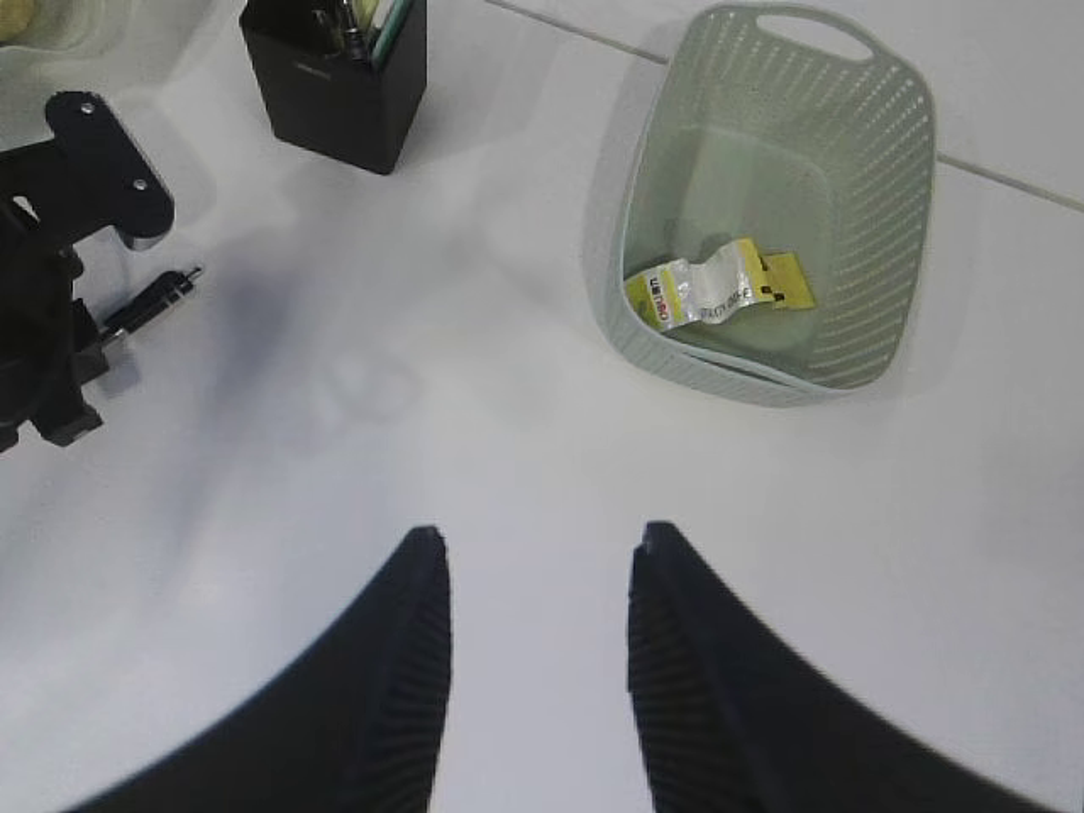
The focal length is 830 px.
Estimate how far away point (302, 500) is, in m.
0.45
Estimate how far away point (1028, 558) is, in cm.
48.9
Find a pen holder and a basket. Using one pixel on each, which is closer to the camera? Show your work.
Pen holder: at (332, 105), depth ≈ 44.8 cm
Basket: at (781, 143), depth ≈ 53.9 cm
Depths: 44.8 < 53.9
Closer to the camera: pen holder
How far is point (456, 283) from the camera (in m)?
0.49
